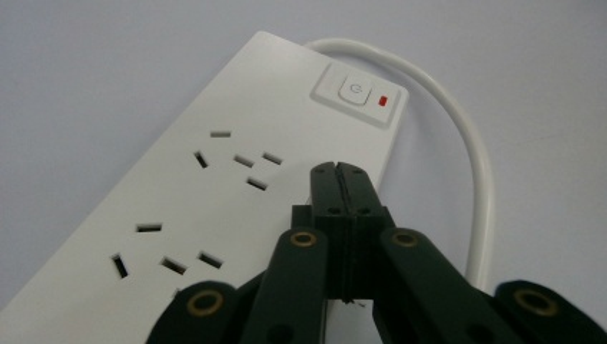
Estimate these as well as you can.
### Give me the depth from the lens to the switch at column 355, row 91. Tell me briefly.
The switch at column 355, row 91 sits about 14.5 cm away.

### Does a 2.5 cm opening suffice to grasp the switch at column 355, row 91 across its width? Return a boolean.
True

